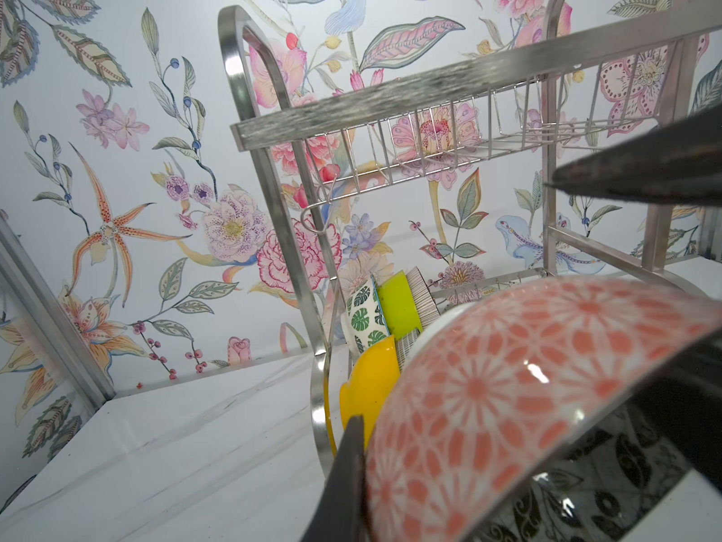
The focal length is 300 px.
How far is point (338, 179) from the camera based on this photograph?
51.2 cm

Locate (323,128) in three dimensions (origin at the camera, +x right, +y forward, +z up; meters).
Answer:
(-0.018, 0.149, 0.066)

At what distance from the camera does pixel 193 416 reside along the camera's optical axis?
0.493 m

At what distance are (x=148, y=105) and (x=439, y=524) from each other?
1.978 ft

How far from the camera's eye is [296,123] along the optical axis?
14.7cm

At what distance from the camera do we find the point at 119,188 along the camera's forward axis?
51.2 centimetres

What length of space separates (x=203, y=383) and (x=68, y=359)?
25.1cm

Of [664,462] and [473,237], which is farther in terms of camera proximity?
[473,237]

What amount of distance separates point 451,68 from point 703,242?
2.392ft

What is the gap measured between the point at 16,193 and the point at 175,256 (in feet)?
0.788

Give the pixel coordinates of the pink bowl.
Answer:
(510, 399)

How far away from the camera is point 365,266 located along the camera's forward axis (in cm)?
57.1

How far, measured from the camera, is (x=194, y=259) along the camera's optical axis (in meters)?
0.558

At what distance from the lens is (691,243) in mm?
550

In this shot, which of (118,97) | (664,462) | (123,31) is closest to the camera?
(664,462)

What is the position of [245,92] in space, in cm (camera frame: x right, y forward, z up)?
(-7.6, 20.4, 11.1)

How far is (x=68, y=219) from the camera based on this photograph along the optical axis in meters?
0.525

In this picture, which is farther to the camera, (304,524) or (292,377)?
(292,377)
